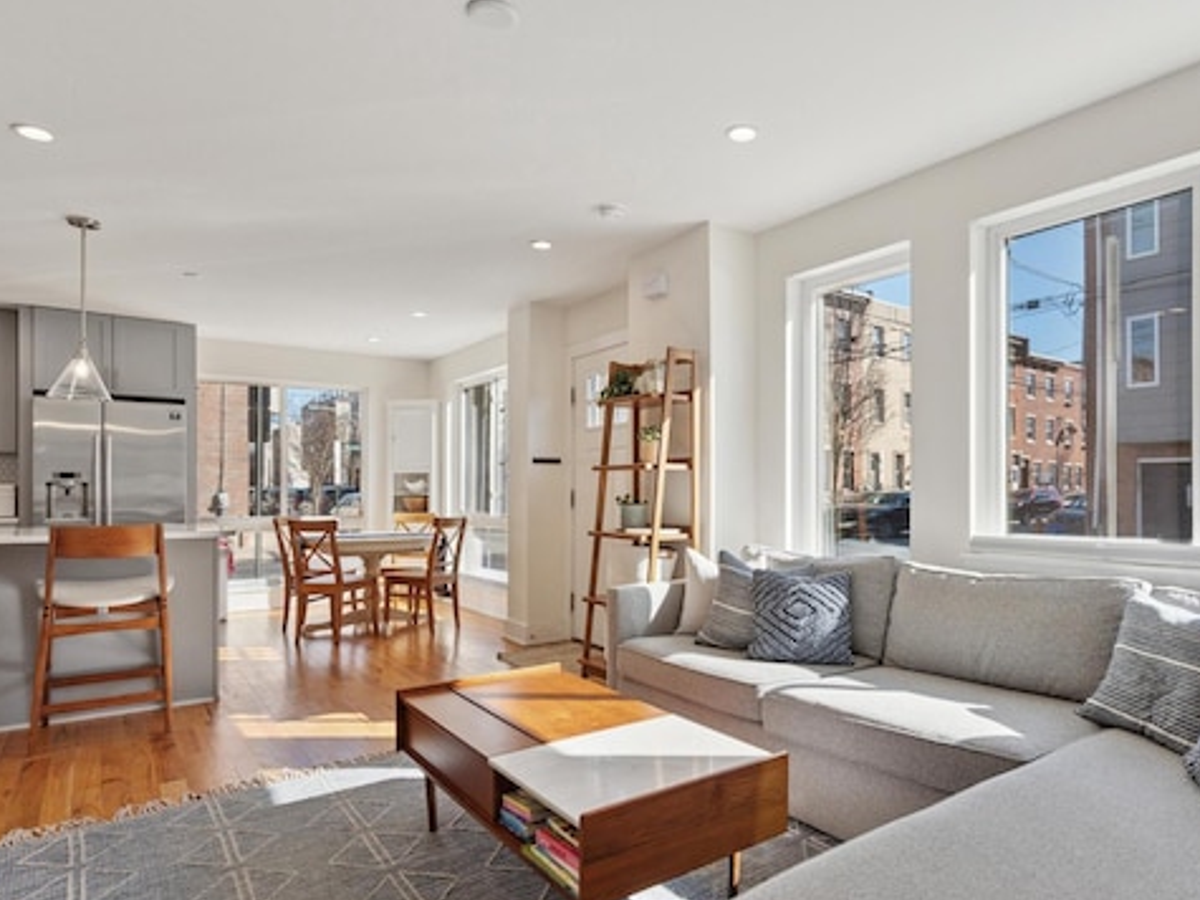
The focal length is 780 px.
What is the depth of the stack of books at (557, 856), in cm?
179.7
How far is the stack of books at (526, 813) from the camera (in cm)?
193.8
